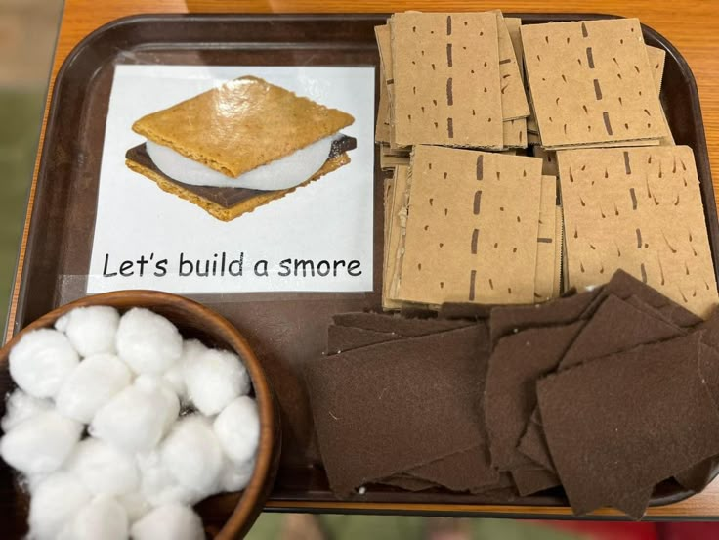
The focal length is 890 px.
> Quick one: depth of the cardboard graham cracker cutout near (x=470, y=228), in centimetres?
approx. 49.3 cm
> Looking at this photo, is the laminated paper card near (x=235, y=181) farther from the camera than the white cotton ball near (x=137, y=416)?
yep
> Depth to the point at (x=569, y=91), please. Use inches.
approx. 20.4 in
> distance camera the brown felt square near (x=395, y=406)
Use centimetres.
approx. 46.9 cm
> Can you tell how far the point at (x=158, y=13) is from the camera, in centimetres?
approx. 58.2 cm
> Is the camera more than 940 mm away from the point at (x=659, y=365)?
nope
